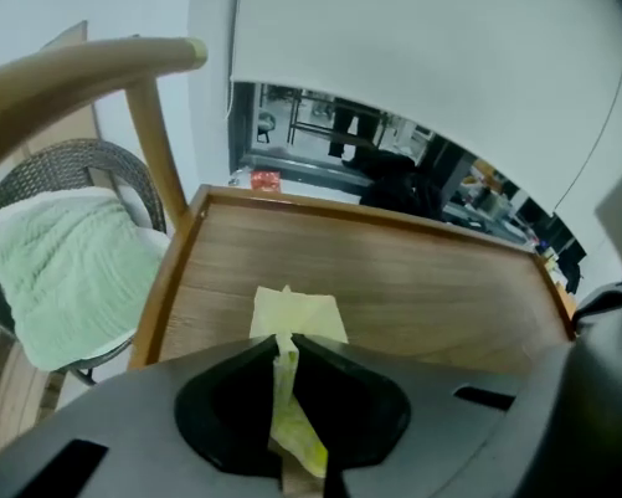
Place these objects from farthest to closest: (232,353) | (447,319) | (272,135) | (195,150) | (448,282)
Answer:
(272,135), (195,150), (448,282), (447,319), (232,353)

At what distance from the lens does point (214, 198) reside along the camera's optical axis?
15.4 centimetres

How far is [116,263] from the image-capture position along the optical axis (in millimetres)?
222

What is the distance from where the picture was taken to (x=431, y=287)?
6.62 inches

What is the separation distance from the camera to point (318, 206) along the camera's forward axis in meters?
0.18

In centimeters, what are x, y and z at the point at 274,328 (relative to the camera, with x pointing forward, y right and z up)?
(11.4, -2.2, -5.2)

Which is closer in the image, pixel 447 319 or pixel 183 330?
pixel 183 330

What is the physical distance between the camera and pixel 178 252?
4.38 inches

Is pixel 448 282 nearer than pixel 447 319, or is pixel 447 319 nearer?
pixel 447 319

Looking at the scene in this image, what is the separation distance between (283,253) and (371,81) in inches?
23.34

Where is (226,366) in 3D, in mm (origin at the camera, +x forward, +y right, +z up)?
(59, -30, -45)

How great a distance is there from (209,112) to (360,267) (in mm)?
544

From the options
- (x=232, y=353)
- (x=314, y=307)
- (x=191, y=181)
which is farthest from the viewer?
(x=191, y=181)

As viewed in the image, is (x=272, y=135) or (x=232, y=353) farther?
(x=272, y=135)

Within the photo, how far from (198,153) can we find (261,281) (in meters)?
0.47

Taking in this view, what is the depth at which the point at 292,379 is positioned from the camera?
9.4 cm

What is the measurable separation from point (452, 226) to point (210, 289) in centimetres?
28.3

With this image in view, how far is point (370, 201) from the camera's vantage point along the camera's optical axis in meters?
0.69

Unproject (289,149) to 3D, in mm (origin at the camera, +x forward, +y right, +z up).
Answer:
(972, -107, 559)

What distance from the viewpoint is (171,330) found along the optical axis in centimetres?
9.1

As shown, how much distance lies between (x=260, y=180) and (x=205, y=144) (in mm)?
277

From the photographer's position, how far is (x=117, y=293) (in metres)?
0.21

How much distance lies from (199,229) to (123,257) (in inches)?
10.12
